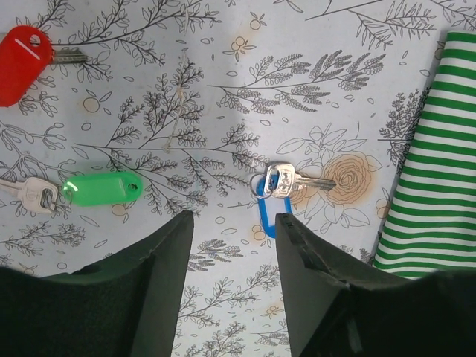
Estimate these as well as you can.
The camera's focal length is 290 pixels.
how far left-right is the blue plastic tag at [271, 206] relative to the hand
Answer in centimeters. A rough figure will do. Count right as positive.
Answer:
3
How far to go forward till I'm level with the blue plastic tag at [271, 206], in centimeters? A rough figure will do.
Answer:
4
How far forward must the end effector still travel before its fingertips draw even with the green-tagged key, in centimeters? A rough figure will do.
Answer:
3
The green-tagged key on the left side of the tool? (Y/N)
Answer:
Y
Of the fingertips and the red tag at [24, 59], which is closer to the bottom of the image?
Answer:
the fingertips
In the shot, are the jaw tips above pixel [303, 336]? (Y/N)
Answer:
Y
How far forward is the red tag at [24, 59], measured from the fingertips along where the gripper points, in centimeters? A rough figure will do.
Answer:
7
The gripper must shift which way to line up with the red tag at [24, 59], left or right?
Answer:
left
